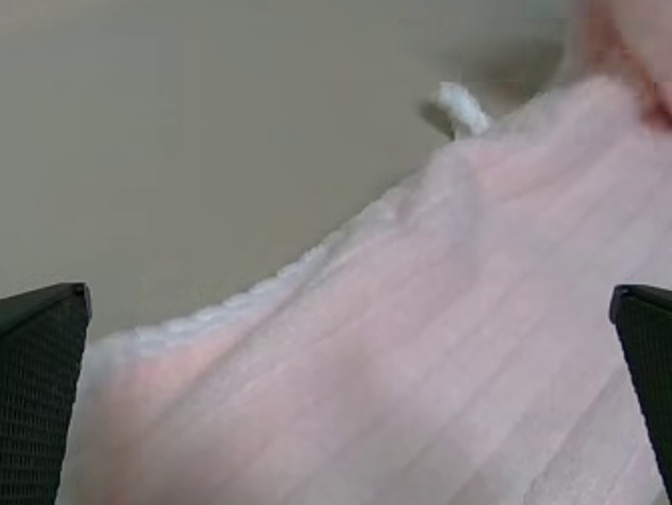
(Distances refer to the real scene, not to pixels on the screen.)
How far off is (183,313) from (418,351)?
5.9 cm

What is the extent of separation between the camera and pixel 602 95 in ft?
0.972

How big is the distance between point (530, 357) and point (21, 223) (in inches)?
5.62

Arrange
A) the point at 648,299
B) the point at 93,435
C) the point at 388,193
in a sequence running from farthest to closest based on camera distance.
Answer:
1. the point at 388,193
2. the point at 93,435
3. the point at 648,299

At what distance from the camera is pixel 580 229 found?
248mm

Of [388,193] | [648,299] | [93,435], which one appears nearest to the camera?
[648,299]

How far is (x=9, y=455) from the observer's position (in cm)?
7.4

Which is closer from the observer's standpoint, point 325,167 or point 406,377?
point 406,377

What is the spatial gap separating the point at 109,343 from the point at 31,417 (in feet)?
0.339

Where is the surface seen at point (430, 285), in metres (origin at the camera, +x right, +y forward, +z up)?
(0.025, 0.214, -0.009)

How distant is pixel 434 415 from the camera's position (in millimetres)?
182

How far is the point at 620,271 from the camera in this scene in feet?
0.772

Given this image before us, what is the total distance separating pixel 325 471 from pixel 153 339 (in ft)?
0.170

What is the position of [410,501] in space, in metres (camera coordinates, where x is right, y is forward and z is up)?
(0.015, 0.163, -0.051)

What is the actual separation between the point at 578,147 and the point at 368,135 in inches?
2.82

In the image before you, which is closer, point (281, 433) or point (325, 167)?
point (281, 433)

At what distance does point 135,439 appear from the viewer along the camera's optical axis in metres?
0.162

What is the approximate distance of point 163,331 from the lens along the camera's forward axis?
18.7 centimetres

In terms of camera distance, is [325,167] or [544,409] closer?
[544,409]

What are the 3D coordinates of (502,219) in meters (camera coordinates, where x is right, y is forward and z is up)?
(0.049, 0.243, 0.010)

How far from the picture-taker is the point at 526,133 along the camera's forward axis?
0.898 feet

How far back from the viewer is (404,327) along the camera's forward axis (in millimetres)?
201

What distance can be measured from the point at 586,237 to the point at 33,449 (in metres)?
0.198
